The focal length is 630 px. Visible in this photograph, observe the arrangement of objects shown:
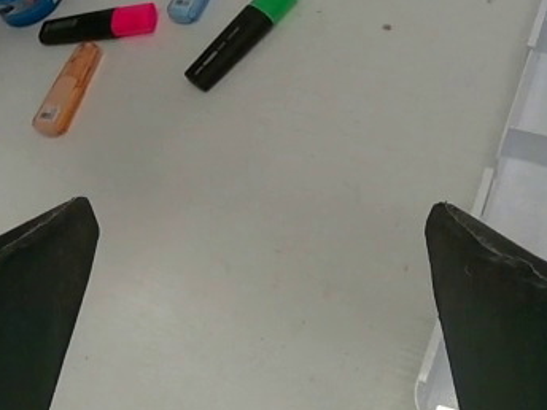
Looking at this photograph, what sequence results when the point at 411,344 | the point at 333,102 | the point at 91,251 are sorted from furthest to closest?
the point at 333,102 → the point at 411,344 → the point at 91,251

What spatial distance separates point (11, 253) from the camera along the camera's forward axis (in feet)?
0.358

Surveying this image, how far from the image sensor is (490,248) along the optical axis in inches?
4.37

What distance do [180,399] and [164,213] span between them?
0.120m

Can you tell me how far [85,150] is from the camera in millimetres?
462

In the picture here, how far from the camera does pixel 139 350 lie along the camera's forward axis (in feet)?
1.251

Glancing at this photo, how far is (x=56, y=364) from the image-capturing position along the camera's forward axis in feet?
0.427

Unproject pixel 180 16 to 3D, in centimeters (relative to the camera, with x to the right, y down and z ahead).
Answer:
(-7.4, -14.9, 48.4)

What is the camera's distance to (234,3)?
0.488 meters

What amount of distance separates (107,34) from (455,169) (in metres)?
0.300

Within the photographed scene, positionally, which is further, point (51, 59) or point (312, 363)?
point (51, 59)

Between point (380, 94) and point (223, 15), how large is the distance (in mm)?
154

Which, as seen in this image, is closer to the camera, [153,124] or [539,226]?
[539,226]

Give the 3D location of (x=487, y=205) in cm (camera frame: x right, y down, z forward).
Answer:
(12.1, 0.0, 35.1)

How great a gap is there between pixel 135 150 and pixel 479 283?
0.366 meters

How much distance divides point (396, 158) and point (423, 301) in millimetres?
93

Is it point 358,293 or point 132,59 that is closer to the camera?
point 358,293

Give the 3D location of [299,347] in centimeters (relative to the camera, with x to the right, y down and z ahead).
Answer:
(1.5, 7.9, 35.5)

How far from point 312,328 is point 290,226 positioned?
2.57 inches

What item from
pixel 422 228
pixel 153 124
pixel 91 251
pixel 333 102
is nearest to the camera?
pixel 91 251

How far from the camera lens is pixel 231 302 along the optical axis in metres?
0.378

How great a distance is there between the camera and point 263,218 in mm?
397

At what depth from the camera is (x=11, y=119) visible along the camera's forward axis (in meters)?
0.498
